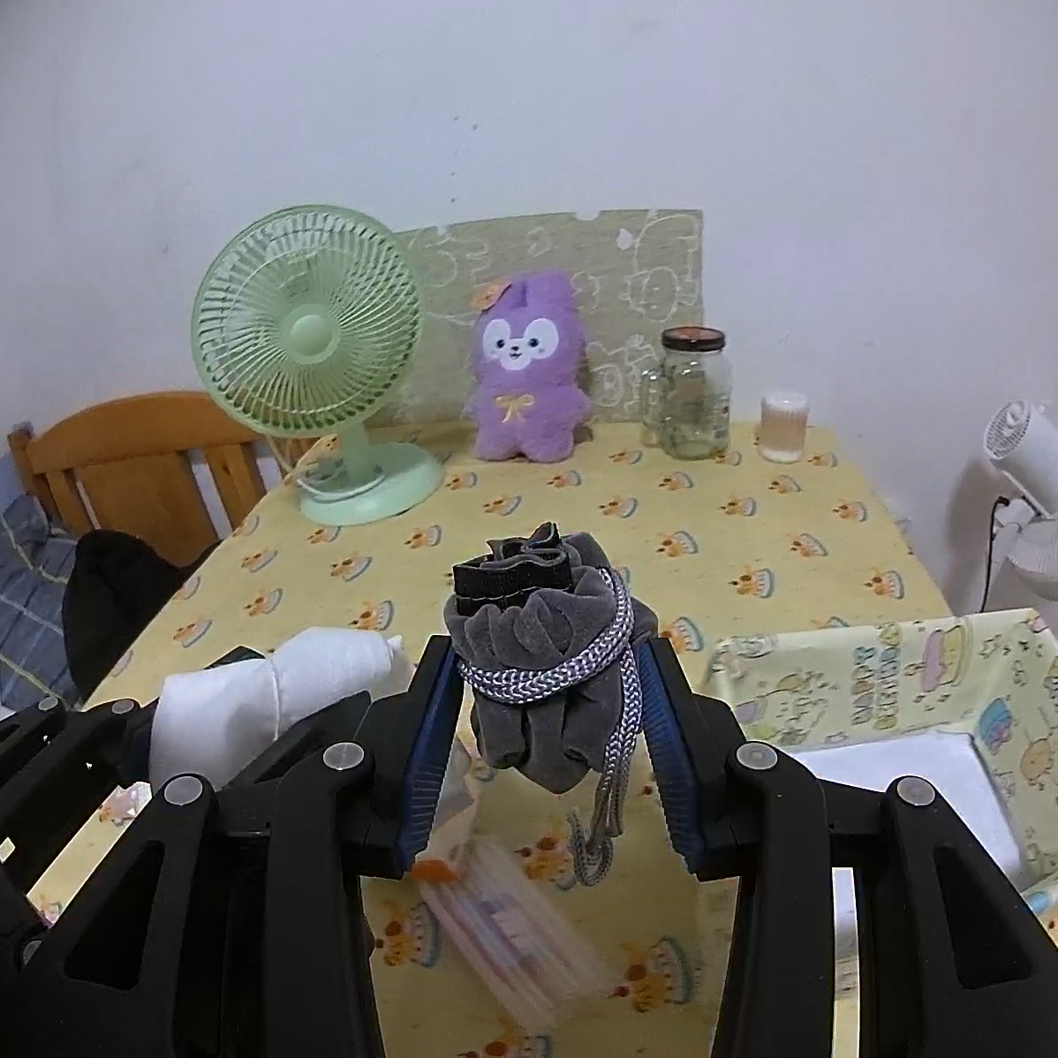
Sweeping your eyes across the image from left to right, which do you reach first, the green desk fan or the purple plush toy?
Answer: The green desk fan.
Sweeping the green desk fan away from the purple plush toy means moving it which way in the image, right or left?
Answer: Left.
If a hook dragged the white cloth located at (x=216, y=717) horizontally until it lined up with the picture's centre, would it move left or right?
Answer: Right.
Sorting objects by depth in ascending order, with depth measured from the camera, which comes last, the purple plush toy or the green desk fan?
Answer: The purple plush toy.
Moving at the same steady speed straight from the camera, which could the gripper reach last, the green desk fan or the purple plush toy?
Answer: The purple plush toy.
